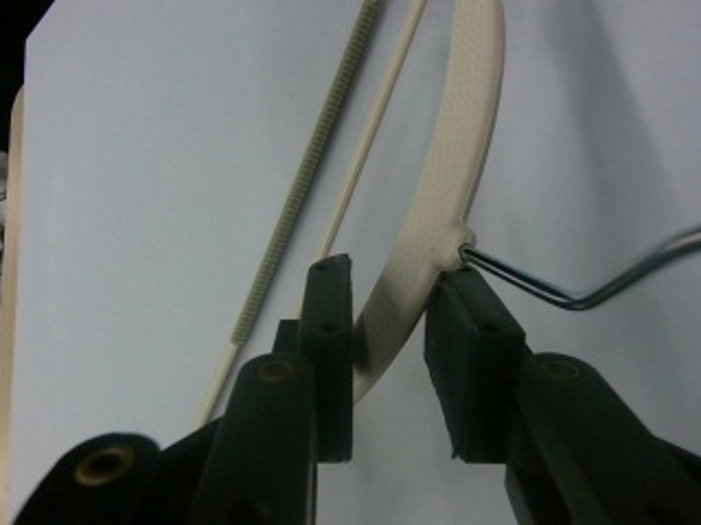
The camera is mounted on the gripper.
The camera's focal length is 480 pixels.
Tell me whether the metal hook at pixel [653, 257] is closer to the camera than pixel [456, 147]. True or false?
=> False.
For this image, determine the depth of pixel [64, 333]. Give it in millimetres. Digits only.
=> 313
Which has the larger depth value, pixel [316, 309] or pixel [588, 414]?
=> pixel [316, 309]
